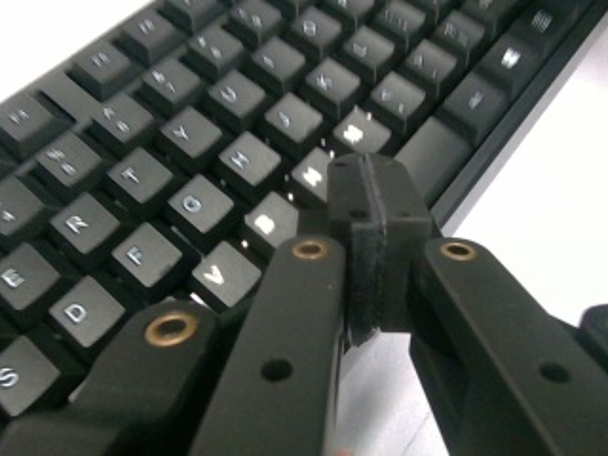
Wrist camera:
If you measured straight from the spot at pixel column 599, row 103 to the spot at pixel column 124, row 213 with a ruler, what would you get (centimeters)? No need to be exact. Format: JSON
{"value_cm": 17}
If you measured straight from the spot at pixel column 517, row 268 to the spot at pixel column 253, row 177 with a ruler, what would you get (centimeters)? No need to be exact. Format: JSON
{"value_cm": 9}
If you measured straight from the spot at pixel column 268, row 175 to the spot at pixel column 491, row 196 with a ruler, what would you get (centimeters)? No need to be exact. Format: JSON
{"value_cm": 8}
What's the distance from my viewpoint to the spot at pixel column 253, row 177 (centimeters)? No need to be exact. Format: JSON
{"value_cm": 12}
